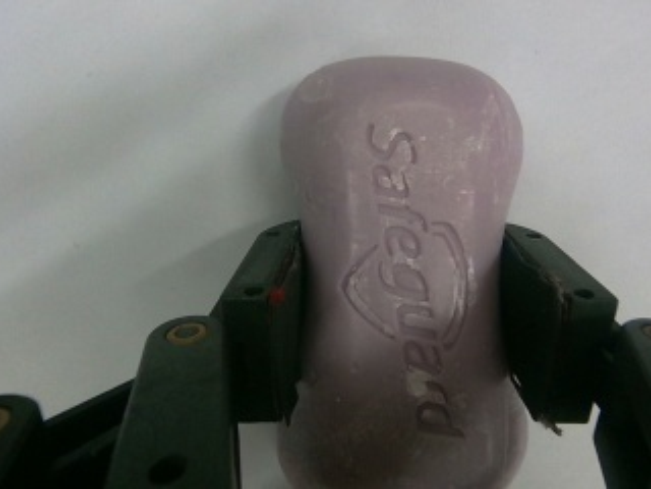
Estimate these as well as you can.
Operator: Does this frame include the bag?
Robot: Nope
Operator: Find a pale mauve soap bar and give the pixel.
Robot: (395, 143)
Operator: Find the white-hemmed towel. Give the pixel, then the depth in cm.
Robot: No white-hemmed towel in view
